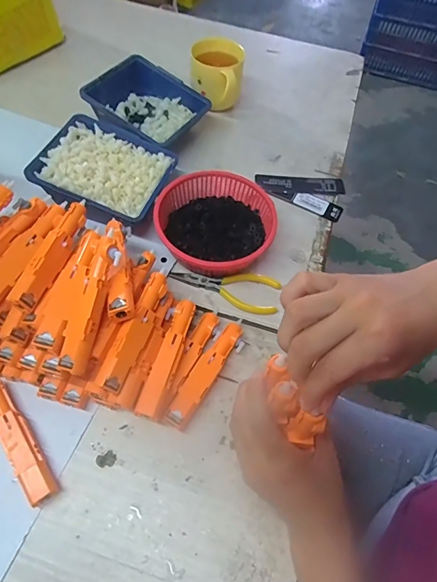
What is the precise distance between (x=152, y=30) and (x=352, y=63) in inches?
14.30

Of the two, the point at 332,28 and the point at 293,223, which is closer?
the point at 293,223

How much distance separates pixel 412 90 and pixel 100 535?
7.139 feet

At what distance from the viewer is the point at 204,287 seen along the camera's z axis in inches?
16.98

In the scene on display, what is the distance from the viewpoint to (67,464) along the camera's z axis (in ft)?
1.133

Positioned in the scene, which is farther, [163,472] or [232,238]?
[232,238]

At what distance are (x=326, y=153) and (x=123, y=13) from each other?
0.467 m

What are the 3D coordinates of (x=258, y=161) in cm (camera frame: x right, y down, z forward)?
(5.8, -18.8, 55.4)

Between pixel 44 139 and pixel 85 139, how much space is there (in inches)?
4.81

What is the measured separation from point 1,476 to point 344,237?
1282 millimetres

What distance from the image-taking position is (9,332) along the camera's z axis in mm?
336

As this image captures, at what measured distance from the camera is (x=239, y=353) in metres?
0.409

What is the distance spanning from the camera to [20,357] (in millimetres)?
352

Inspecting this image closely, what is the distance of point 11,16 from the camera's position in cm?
54.5

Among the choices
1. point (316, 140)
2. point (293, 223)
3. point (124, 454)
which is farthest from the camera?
point (316, 140)

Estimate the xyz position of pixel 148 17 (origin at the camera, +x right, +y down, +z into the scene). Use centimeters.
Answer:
(-12.7, -49.9, 69.6)

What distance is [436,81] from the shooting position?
6.059 feet

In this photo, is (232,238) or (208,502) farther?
(232,238)

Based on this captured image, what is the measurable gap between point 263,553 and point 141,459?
0.428 feet

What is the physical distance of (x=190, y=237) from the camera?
44.8 centimetres

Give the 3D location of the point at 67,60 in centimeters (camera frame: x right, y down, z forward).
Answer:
(-25.2, -38.4, 63.6)

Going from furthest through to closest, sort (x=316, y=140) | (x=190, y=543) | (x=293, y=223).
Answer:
(x=316, y=140) → (x=293, y=223) → (x=190, y=543)

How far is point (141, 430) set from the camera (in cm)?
36.5
